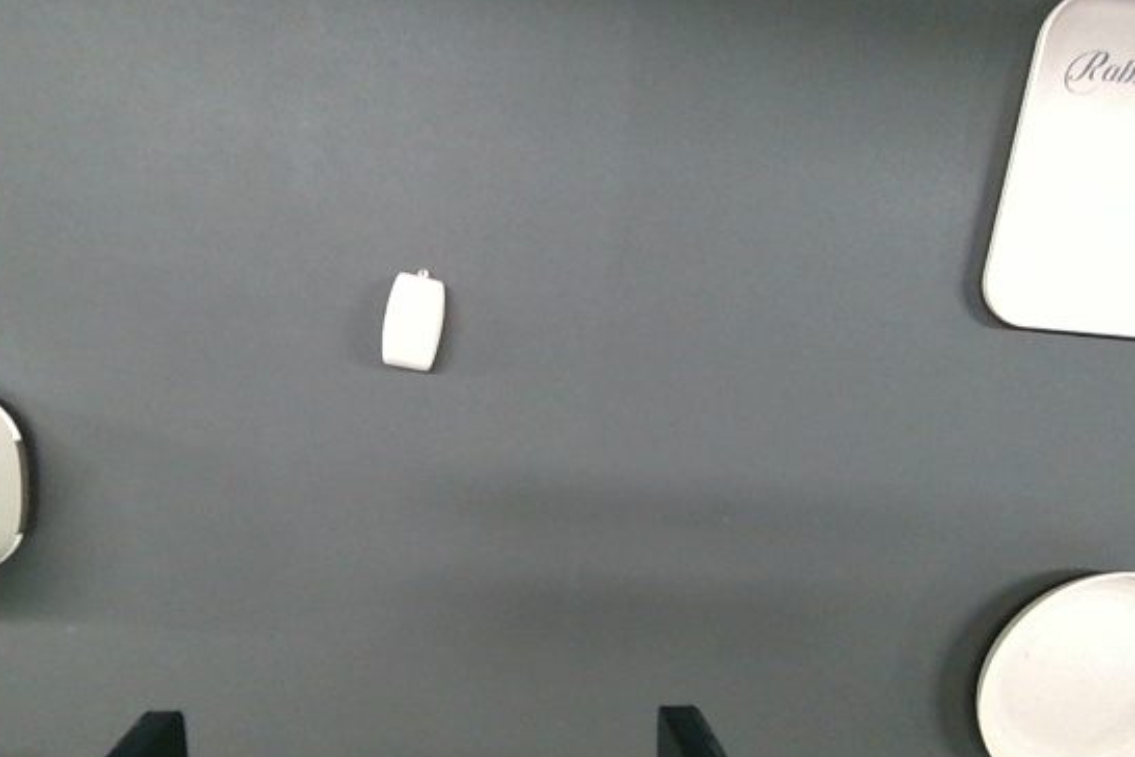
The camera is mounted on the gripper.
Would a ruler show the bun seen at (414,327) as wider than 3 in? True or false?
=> False.
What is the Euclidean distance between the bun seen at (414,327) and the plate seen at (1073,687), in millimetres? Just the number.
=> 597
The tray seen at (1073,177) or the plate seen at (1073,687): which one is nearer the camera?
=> tray
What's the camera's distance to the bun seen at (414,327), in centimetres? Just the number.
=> 54
